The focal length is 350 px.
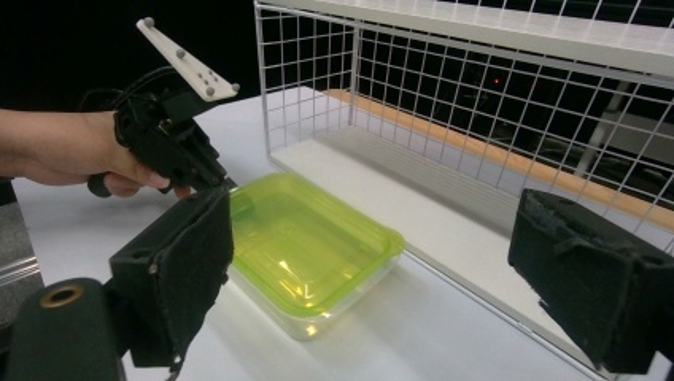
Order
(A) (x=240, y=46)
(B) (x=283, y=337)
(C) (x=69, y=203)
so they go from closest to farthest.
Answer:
1. (B) (x=283, y=337)
2. (C) (x=69, y=203)
3. (A) (x=240, y=46)

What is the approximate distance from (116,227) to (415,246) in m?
0.29

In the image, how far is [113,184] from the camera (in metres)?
0.32

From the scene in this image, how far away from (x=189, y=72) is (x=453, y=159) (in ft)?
1.17

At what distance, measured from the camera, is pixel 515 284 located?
279mm

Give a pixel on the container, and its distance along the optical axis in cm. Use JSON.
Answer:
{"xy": [307, 245], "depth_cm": 32.0}

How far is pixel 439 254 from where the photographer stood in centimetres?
30.5

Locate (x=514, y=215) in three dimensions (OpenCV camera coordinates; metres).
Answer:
(0.186, 0.025, 0.358)

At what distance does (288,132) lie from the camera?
1.761 feet

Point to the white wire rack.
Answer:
(318, 88)

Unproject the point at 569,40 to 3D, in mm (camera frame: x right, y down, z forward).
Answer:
(125, -81, 182)

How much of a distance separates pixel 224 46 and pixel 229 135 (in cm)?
49.9

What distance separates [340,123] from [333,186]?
0.704 ft

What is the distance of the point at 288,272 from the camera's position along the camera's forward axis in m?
0.29

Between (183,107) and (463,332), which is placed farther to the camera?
(183,107)

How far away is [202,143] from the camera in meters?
0.33

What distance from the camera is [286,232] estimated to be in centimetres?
33.3

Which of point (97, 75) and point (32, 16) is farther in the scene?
point (97, 75)

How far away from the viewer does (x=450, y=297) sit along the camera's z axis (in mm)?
286
